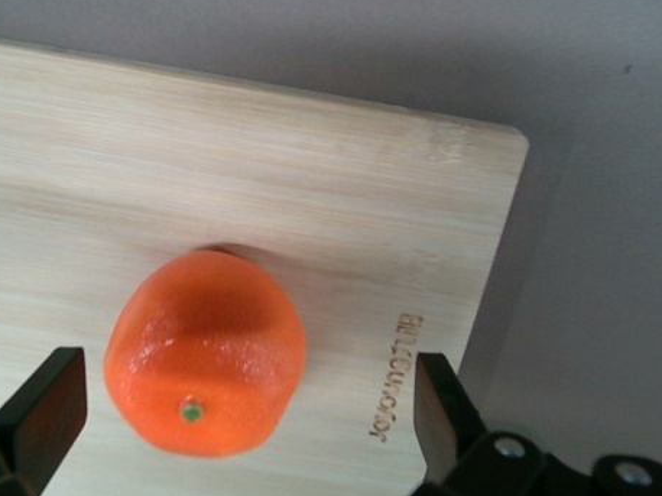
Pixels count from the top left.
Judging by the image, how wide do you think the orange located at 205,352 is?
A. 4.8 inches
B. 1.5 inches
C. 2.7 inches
C

